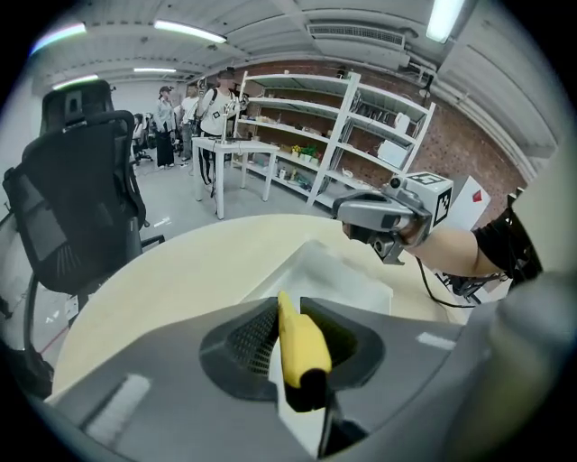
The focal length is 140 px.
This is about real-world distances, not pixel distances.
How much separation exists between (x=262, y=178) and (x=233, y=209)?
1291 millimetres

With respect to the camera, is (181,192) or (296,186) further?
(296,186)

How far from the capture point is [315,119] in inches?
78.45

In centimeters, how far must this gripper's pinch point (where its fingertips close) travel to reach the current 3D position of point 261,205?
184.5

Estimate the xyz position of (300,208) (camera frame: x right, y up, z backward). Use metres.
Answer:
(0.209, 0.315, -2.047)

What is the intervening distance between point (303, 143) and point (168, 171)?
8.728 ft

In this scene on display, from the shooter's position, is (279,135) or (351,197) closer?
(351,197)

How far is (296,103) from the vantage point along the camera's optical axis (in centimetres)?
154.9

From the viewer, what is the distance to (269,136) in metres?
2.536

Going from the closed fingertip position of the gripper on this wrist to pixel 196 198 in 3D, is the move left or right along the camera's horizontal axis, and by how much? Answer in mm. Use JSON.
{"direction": "left", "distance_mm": 1160}

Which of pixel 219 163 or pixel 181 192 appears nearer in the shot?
pixel 219 163

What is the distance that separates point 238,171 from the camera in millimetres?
2711

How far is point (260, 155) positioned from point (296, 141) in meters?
0.862

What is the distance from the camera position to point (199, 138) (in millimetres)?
1108

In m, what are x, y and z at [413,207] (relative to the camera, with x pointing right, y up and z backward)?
(0.180, 0.032, -0.151)

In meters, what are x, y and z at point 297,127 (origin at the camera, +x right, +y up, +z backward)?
(0.174, 1.604, -1.845)

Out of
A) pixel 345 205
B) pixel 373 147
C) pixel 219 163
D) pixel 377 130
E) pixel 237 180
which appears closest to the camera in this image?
pixel 345 205

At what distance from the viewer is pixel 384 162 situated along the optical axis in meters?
1.328

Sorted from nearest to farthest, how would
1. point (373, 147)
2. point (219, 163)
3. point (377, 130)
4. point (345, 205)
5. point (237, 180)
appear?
1. point (345, 205)
2. point (219, 163)
3. point (377, 130)
4. point (373, 147)
5. point (237, 180)

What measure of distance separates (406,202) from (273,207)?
1785 millimetres

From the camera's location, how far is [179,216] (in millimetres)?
1279

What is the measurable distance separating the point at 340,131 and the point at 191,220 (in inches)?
82.33

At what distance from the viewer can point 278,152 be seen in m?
2.168

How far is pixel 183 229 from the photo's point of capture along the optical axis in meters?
1.157

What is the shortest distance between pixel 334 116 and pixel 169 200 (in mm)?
2656

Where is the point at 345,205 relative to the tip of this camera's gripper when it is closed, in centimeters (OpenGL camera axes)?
(6.6, 8.4, -5.2)
